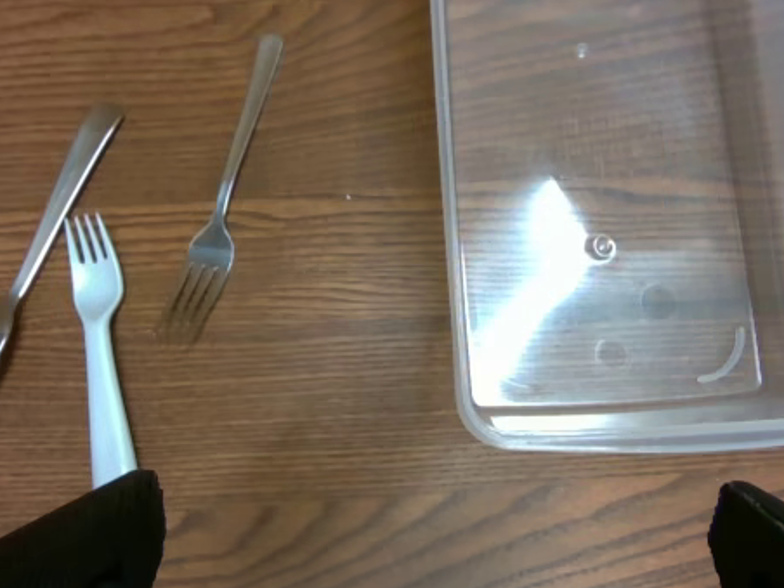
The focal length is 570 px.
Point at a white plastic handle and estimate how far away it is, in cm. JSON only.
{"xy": [113, 446], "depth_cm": 27.7}
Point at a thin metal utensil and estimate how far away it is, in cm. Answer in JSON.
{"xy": [205, 271], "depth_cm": 29.8}
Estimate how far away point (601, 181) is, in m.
0.32
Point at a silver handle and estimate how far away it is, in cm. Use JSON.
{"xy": [104, 117], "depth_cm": 31.0}
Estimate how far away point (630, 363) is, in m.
0.30
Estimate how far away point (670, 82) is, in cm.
33.0
